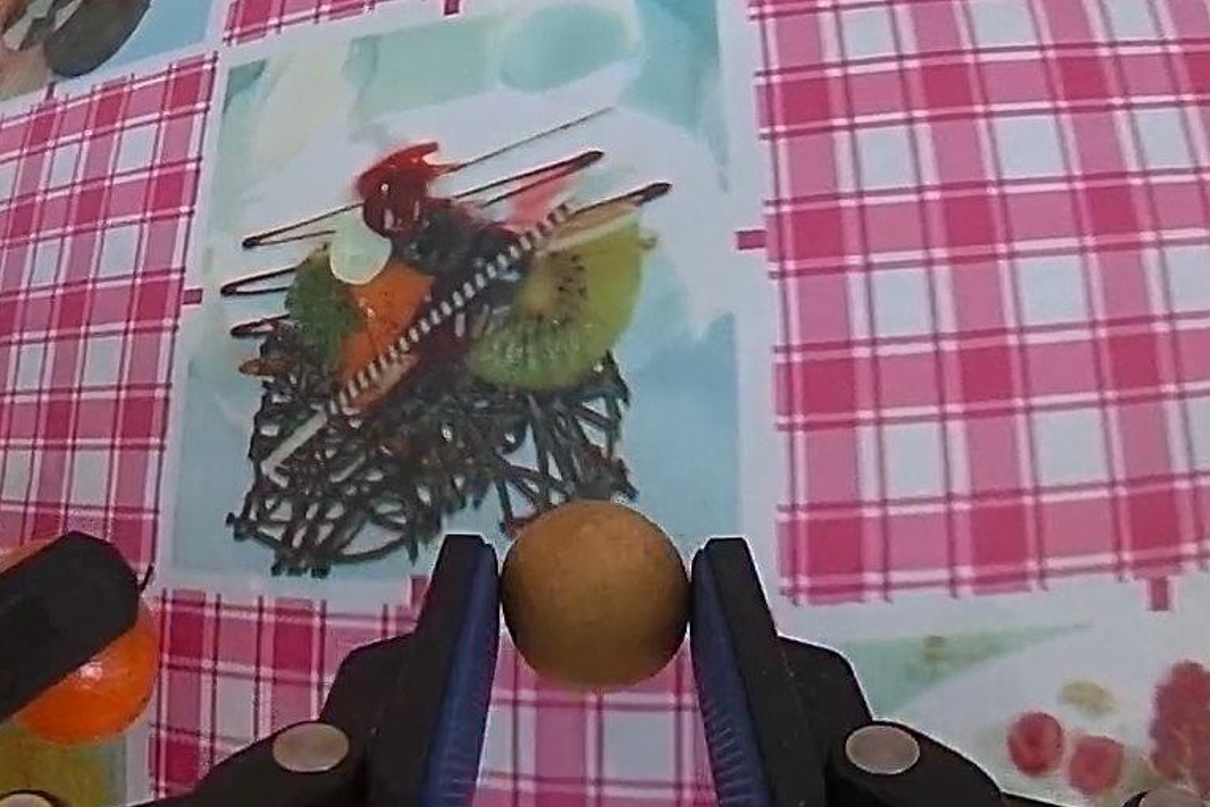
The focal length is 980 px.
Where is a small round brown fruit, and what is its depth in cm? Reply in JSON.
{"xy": [590, 592], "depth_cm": 11.7}
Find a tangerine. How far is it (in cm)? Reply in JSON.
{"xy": [92, 673], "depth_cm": 13.9}
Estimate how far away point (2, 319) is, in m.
0.217
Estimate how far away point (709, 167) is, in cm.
17.4
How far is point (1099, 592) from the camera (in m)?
0.132
